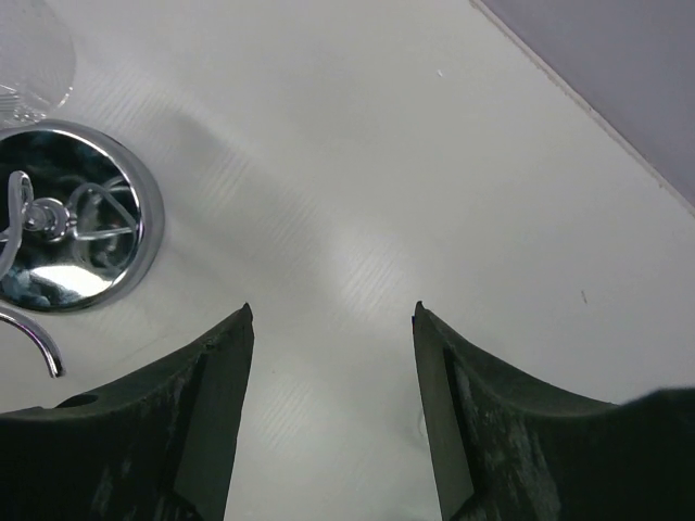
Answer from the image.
**Question:** If I'm looking through this camera, how far away is pixel 154,292? Roughly is fine.
**Answer:** 0.34 m or so.

**Question:** Find the depth of pixel 369,421. Roughly is fine.
**Answer:** Pixel 369,421 sits about 0.37 m away.

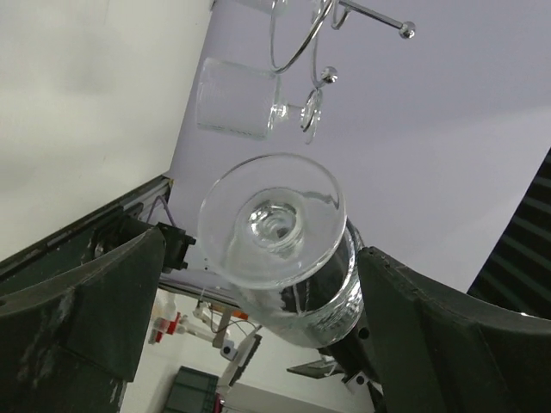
**Question:** If I'm looking through this camera, how far away is pixel 139,248? Roughly is fine.
**Answer:** 0.12 m or so.

**Question:** Find the depth of pixel 492,219. Roughly is fine.
**Answer:** Pixel 492,219 sits about 1.00 m away.

